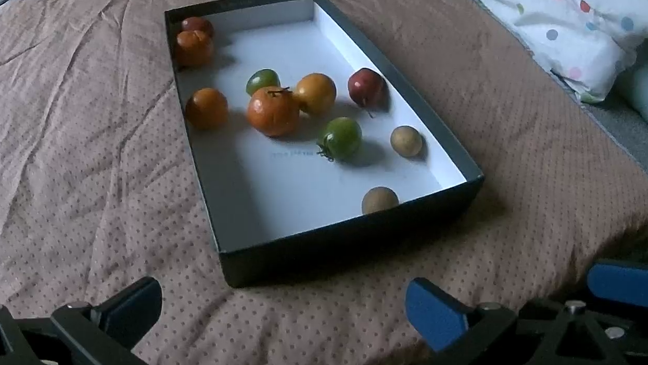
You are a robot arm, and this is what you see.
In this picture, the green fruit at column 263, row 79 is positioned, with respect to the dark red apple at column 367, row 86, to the left.
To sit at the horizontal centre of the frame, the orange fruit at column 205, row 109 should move right.
